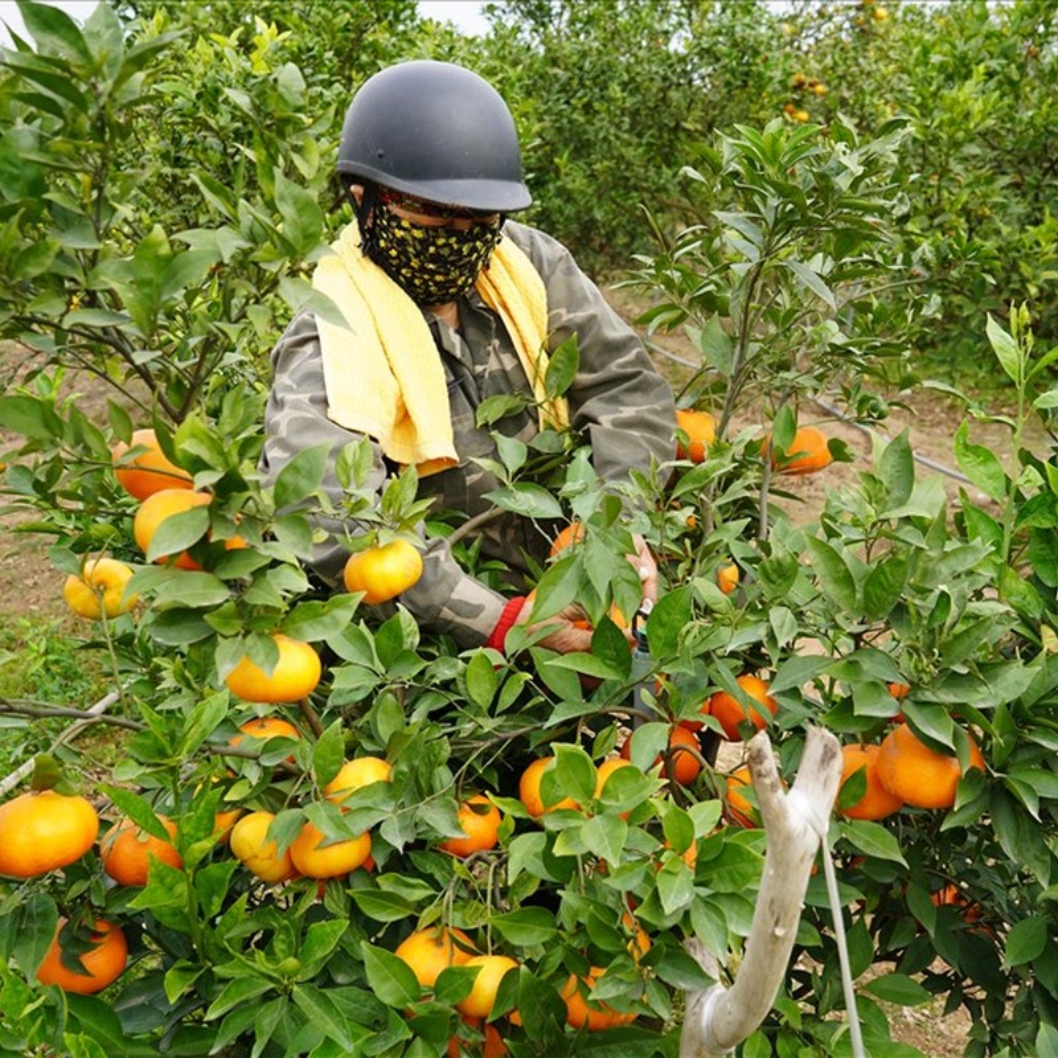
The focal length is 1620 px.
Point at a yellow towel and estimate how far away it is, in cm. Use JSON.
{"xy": [407, 355], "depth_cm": 216.8}
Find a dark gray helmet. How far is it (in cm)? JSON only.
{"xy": [434, 136], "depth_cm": 213.5}
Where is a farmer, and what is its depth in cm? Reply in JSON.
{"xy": [458, 341], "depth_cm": 232.2}
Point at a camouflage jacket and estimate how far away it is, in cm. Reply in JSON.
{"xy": [475, 376], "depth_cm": 234.1}
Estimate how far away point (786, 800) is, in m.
1.38
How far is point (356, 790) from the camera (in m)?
1.73
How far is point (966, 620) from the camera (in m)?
1.72
